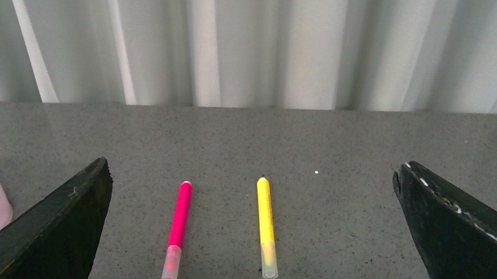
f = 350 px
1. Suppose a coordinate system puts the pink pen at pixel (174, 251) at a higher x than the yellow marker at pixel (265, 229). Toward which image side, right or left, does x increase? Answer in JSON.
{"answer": "left"}
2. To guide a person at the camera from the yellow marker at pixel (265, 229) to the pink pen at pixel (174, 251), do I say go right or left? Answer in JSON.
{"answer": "left"}
